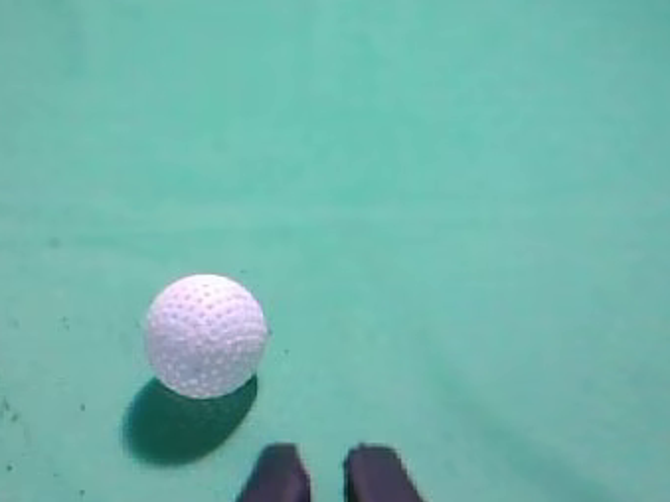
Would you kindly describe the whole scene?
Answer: A pale, dimpled ball rests on a green surface toward the left, with a dark shadow just below it. The tips of two dark gripper fingers show at the bottom edge. The rest of the surface is mostly empty, apart from a few small dark specks and faint creases.
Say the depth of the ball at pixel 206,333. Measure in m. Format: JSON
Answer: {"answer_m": 0.298}
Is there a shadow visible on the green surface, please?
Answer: Yes, there is.
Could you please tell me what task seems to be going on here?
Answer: The gripper seems to be getting ready to pick up the dimpled ball.
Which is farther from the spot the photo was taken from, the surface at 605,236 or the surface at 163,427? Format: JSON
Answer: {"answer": "surface at 605,236"}
